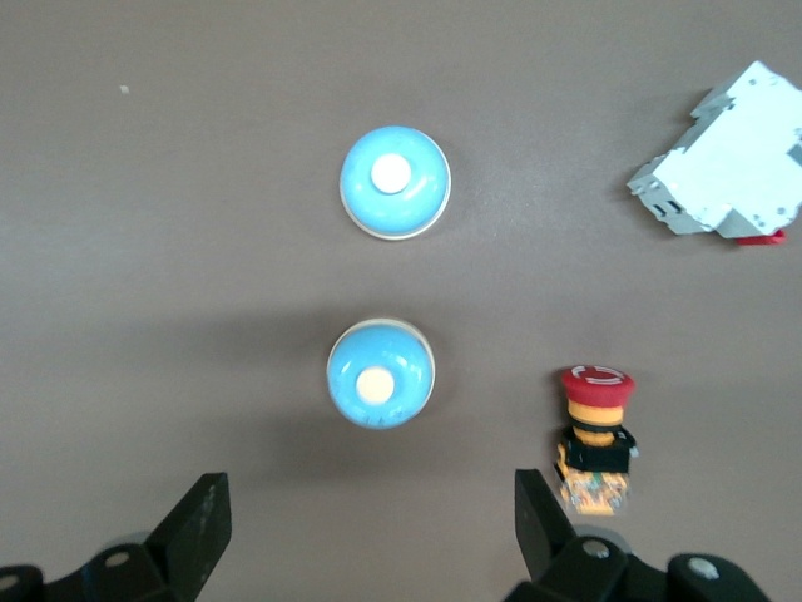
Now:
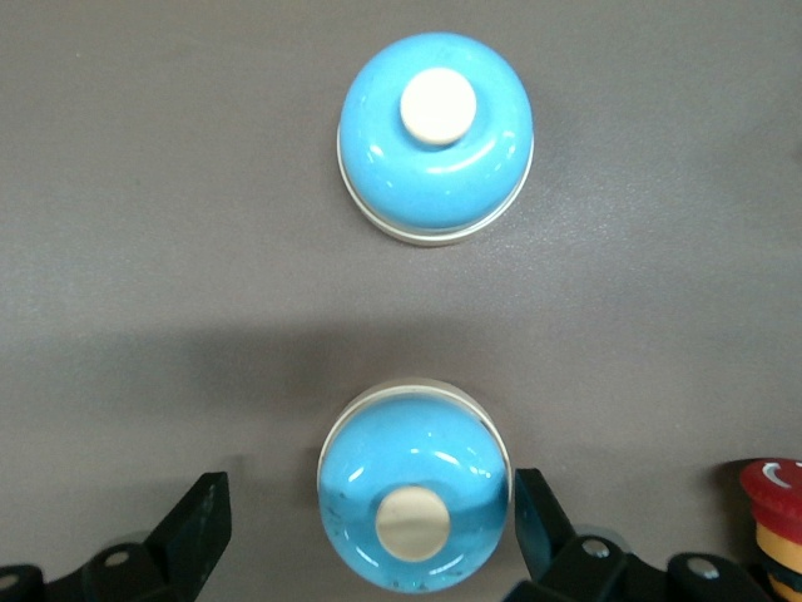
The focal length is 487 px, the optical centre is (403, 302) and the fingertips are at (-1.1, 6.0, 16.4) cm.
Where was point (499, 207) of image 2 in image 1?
[430, 220]
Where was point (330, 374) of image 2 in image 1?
[334, 314]
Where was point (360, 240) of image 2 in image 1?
[354, 236]
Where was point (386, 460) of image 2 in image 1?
[362, 355]
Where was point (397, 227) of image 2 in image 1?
[374, 231]
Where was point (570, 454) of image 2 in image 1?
[469, 364]
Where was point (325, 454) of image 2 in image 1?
[331, 357]
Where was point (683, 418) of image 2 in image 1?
[533, 344]
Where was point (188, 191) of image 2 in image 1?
[251, 207]
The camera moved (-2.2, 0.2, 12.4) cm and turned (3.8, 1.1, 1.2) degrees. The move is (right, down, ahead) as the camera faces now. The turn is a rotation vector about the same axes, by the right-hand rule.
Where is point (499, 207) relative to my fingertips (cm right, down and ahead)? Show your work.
Same point in image 1: (430, 220)
Lens distortion: small
With the camera's turn undone = (430, 220) rotated by (-3.8, -1.1, -1.2) degrees = (419, 253)
Disparity in x = 419 - 499 = -80 px
Pixels from centre = 419 - 403 = 16 px
Depth = (focal length * move right - pixels from centre * move ahead) / disparity = (487 * (-2.2) - 16 * 12.4) / (-80) = (-1071.4 - 198.4) / (-80) = -1269.8 / (-80) = 15.9 cm
Right of the camera = (x - centre x) * depth / focal length = (499 - 403) * 15.9 / 487 = 3.1 cm
Down from the camera = (y - centre y) * depth / focal length = (207 - 302) * 15.9 / 487 = -3.1 cm
From the fingertips = (right, down, depth) - fingertips = (3.1, -3.1, 15.9) - (-1.1, 6.0, 16.4) = (4.2, -9.1, -0.5) cm
Is that point where the fingertips would close? no
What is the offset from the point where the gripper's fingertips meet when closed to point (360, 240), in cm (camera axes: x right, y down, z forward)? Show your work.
Same point in image 1: (354, 236)
Lens distortion: small
With the camera's turn undone = (354, 236) rotated by (-3.8, -1.1, -1.2) degrees = (344, 270)
Disparity in y = 270 - 240 = 30 px
Pixels from centre = 270 - 302 = -32 px
Depth = (focal length * move down - pixels from centre * move ahead) / disparity = (487 * 0.2 - (-32) * 12.4) / 30 = (97.4 - (-396.8)) / 30 = 494.2 / 30 = 16.5 cm
Right of the camera = (x - centre x) * depth / focal length = (360 - 403) * 16.5 / 487 = -1.5 cm
Down from the camera = (y - centre y) * depth / focal length = (240 - 302) * 16.5 / 487 = -2.1 cm
From the fingertips = (right, down, depth) - fingertips = (-1.5, -2.1, 16.5) - (-1.1, 6.0, 16.4) = (-0.4, -8.1, 0.1) cm
Is that point where the fingertips would close? no
